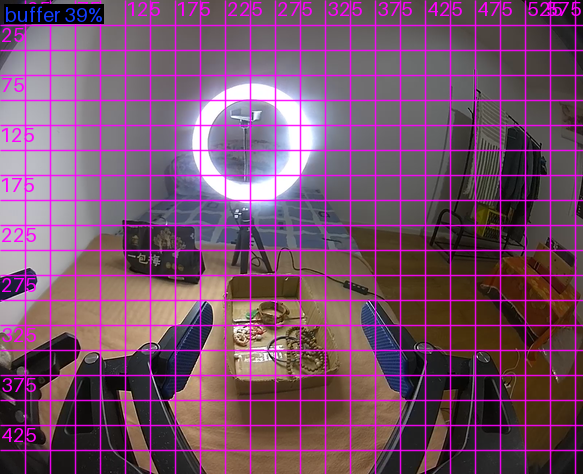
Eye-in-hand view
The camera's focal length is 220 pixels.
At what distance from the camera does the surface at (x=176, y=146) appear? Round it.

122 centimeters.

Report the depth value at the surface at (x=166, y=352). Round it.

7 centimeters.

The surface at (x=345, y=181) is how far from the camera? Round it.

174 centimeters.

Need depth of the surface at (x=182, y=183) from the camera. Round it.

119 centimeters.

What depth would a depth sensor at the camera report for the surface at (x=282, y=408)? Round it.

28 centimeters.

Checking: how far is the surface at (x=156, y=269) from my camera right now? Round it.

52 centimeters.

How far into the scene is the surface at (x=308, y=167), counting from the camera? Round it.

168 centimeters.

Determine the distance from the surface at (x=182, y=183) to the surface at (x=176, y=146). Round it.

29 centimeters.

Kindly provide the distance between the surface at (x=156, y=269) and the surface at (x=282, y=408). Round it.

46 centimeters.

